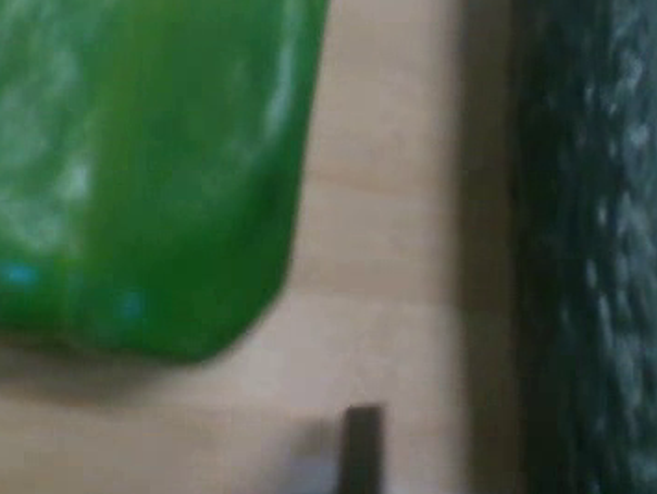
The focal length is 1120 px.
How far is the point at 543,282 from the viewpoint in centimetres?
16.9

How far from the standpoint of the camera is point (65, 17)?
0.526 ft

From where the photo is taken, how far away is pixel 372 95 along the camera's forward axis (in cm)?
20.4

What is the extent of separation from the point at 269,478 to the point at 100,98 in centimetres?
7.2

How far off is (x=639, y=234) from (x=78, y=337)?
3.25 inches

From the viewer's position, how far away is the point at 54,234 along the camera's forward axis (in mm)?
155

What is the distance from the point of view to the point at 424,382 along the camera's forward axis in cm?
19.6

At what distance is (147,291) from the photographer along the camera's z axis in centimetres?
15.8

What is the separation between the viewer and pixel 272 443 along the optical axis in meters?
0.193

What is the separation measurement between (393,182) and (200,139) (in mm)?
52

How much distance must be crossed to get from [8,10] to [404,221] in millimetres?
77

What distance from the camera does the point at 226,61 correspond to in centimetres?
16.1

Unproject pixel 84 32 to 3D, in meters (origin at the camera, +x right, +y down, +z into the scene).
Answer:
(-0.034, -0.030, 0.161)

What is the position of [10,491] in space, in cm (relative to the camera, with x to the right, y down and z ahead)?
(-5.3, 4.1, 18.9)

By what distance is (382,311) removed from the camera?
0.198m

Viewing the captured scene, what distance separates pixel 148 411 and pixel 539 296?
0.229 ft

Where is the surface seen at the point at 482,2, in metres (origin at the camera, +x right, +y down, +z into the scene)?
(0.029, -0.046, 0.209)

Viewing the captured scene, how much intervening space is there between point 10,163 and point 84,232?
1.3 centimetres
